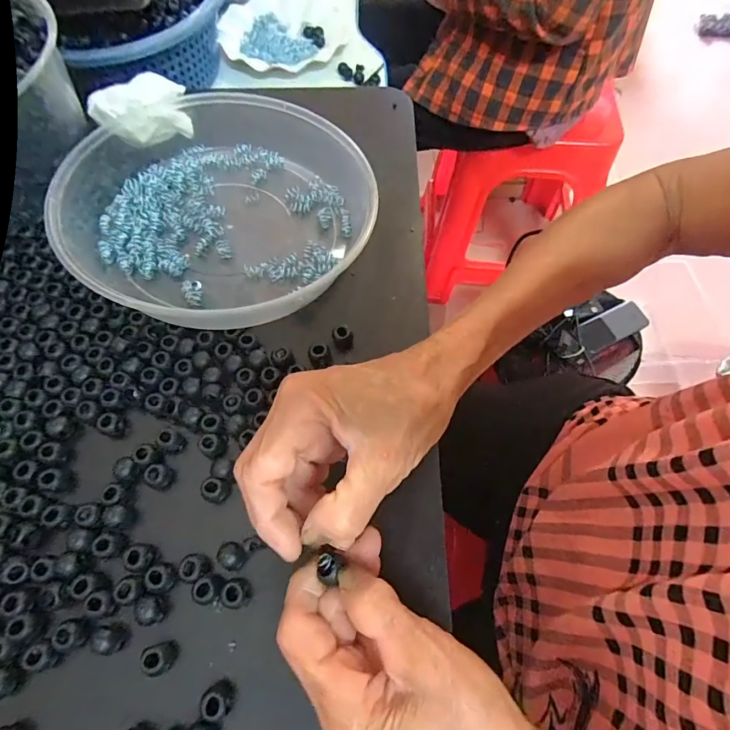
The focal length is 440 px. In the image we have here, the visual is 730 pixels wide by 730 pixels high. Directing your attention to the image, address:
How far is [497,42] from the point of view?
2.179ft

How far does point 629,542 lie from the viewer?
0.262m

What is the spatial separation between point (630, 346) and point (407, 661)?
2.516 ft

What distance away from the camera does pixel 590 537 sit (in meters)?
0.292

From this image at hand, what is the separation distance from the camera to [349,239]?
36.0cm

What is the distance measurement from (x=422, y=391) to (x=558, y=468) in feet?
0.725

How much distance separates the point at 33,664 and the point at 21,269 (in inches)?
10.76

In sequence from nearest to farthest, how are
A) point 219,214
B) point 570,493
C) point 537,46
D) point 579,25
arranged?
point 570,493 → point 219,214 → point 579,25 → point 537,46

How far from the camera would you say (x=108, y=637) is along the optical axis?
0.234 m

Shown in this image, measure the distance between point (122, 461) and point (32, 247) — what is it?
205 mm

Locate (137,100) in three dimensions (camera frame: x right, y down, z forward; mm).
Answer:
(-201, -234, 386)

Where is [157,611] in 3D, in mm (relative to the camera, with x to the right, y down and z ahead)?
(-115, 137, 241)

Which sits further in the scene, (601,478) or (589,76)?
(589,76)

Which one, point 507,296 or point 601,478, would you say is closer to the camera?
point 507,296

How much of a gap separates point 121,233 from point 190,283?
0.239 ft

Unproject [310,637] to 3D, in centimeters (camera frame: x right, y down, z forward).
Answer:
(-2.4, 12.1, 19.4)

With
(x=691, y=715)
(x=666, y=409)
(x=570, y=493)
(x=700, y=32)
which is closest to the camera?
(x=691, y=715)

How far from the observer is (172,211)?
0.350 metres

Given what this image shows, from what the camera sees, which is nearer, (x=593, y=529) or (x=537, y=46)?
(x=593, y=529)

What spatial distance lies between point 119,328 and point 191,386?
0.074 m

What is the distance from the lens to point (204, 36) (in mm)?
550

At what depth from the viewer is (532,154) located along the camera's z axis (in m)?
0.859

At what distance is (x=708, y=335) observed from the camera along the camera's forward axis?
1.102 metres
